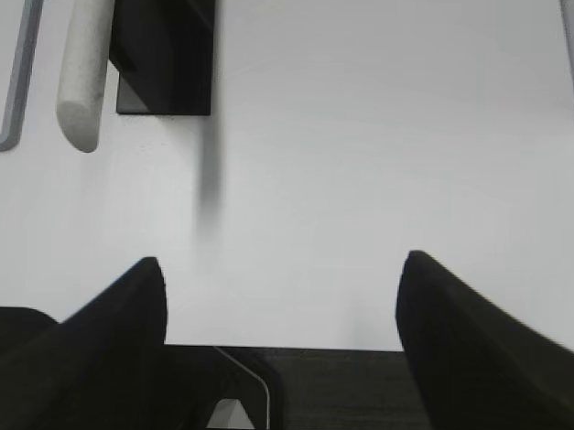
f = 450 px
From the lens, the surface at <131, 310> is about 3.8 inches away.
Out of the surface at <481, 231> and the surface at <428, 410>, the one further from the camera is the surface at <481, 231>.
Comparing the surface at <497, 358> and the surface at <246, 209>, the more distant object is the surface at <246, 209>.
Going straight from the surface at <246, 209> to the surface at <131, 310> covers 10.6 inches.
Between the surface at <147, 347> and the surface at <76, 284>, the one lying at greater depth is the surface at <76, 284>.
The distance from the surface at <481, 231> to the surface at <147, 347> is 12.4 inches.
